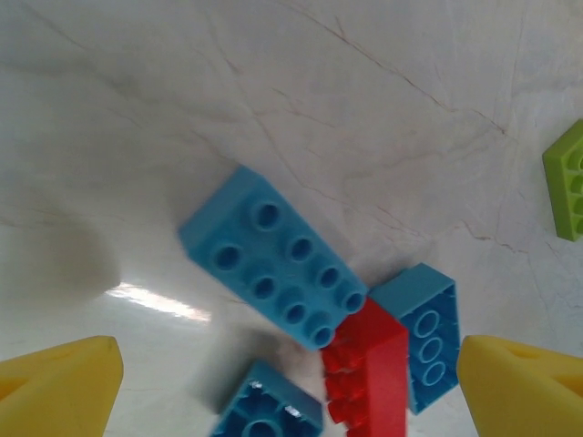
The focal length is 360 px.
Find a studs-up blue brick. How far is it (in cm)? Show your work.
Pixel: (278, 259)
Edges: (241, 298), (310, 227)
Apparent size = √((310 - 241)² + (298 - 227)²) = 99 px
Real size ≈ 3.0 cm
Depth = focal length × real size / apparent size = 360 × 3.0 / 99 = 10.9 cm
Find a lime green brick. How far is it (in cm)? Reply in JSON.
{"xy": [569, 182], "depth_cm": 18.5}
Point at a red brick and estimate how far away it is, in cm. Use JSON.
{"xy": [373, 373], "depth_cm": 13.0}
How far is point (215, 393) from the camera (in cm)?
14.1
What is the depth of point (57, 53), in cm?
8.8
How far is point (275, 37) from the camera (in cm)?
10.9
